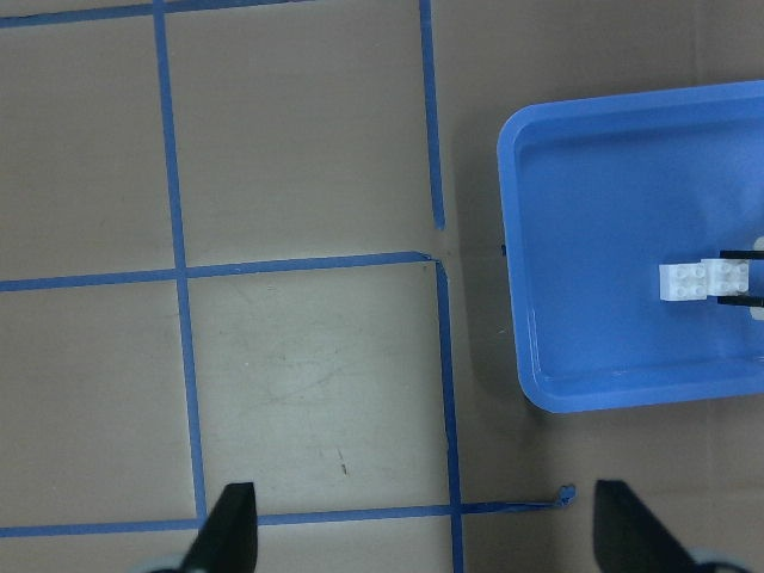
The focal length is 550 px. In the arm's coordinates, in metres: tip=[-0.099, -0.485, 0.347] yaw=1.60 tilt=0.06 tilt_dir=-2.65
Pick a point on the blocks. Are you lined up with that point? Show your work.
Blocks: pixel (704, 279)
Spot straight below the gripper: (408, 329)
Gap right in the image: about 0.257 m
Gap up in the image: about 0.046 m
Image right, in the arm's axes = (cos(yaw), sin(yaw)) = (cos(1.60), sin(1.60)) = (-0.029, 1.000)
Image up, in the arm's axes = (-sin(yaw), cos(yaw)) = (-1.000, -0.029)
Move = gap right * image right + gap up * image up = 0.257 * (-0.029, 1.000) + 0.046 * (-1.000, -0.029) = (-0.053, 0.256) m
Goal = tip + move = (-0.099, -0.485) + (-0.053, 0.256) = (-0.152, -0.229) m
Distance to move = sqrt((-0.053)^2 + 0.256^2) = 0.261 m
Lined up (within 0.02 m)? 0.261 >= 0.02, so no
